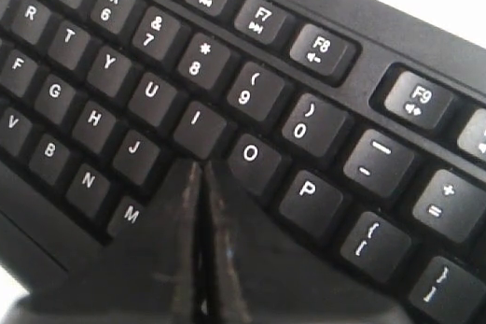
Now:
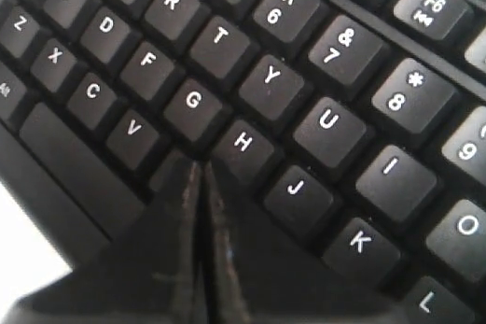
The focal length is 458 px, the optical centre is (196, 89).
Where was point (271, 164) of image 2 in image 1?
[116, 134]
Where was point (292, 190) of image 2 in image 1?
[132, 151]
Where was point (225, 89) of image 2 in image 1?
[78, 79]
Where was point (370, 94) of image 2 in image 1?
[179, 67]
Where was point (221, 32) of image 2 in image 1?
[70, 34]
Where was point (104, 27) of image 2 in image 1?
out of view
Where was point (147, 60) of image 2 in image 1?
[18, 65]
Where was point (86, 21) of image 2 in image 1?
out of view
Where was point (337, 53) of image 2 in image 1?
[152, 38]
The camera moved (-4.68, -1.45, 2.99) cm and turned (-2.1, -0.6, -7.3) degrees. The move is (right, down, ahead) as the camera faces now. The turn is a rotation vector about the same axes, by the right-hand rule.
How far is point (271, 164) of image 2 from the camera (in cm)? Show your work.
In image 1: (116, 134)
Lens distortion: small
Corrected for the turn = (116, 134) rotated by (2.1, 0.6, 7.3) degrees = (117, 107)
Shift in x = 117 - 271 = -154 px
Pixels from centre = 117 - 196 = -79 px
Depth = (focal length * move right - pixels from centre * move ahead) / shift = (458 * (-4.68) - (-79) * 2.99) / (-154) = (-2143.44 - (-236.21)) / (-154) = -1907.23 / (-154) = 12.4 cm
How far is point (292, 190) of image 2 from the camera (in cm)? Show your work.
In image 1: (132, 151)
Lens distortion: small
Corrected for the turn = (132, 151) rotated by (2.1, 0.6, 7.3) degrees = (131, 126)
Shift in x = 131 - 292 = -161 px
Pixels from centre = 131 - 196 = -65 px
Depth = (focal length * move right - pixels from centre * move ahead) / shift = (458 * (-4.68) - (-65) * 2.99) / (-161) = (-2143.44 - (-194.35)) / (-161) = -1949.09 / (-161) = 12.1 cm
